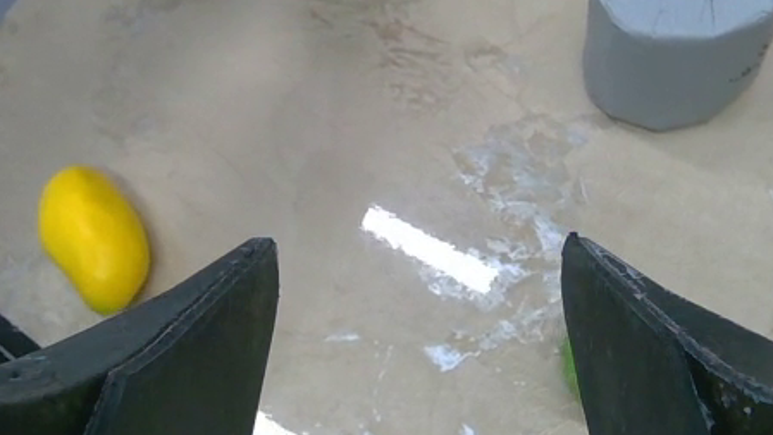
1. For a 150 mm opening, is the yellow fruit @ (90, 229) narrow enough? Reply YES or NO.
YES
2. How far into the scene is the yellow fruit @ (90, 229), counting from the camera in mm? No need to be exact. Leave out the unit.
464
